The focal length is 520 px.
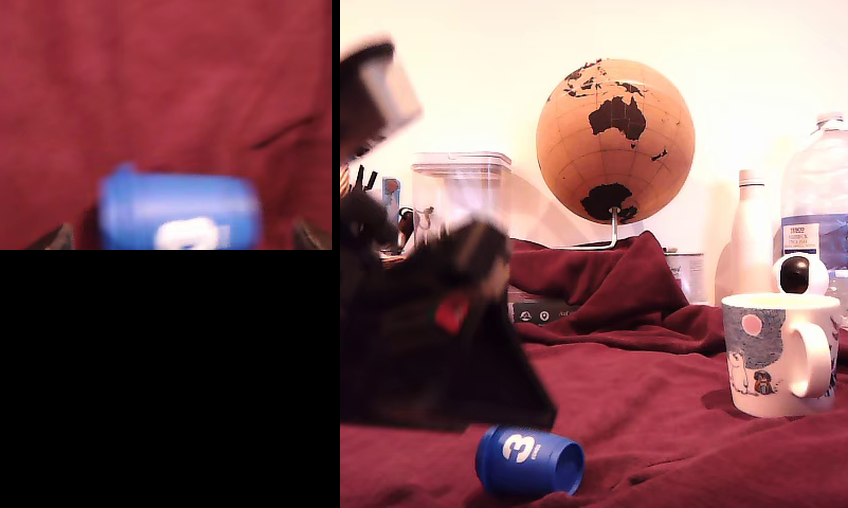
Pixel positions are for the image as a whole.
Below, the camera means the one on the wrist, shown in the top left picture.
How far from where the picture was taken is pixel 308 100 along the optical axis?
20.3 cm

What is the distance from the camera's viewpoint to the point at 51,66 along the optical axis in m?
0.200

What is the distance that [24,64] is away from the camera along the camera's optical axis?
19.8cm

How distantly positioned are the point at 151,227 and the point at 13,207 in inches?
2.11

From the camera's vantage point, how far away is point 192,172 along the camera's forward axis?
0.185 m

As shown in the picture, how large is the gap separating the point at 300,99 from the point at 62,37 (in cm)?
9.8

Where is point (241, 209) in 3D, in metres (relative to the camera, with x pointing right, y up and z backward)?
(0.022, -0.025, -0.152)

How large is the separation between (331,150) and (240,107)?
1.47 inches

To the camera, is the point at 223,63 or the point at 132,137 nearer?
the point at 132,137

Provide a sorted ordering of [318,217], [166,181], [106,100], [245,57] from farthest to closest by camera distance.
[245,57] → [106,100] → [318,217] → [166,181]

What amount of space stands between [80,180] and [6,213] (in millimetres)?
26

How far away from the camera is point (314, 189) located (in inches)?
7.01

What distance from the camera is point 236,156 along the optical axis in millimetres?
191

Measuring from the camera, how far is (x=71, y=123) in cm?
18.8

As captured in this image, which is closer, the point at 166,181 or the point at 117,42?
the point at 166,181

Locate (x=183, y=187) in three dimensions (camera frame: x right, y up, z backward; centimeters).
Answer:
(0.5, -1.8, -15.2)

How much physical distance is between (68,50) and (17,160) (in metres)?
0.052

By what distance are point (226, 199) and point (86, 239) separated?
0.049 m

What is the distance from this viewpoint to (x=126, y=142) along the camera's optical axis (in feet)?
0.617

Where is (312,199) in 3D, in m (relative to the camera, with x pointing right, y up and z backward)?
(0.050, -0.025, -0.176)

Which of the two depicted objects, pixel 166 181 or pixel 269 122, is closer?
pixel 166 181

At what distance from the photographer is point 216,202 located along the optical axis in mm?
151

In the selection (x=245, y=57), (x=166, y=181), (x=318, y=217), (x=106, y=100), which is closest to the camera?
(x=166, y=181)
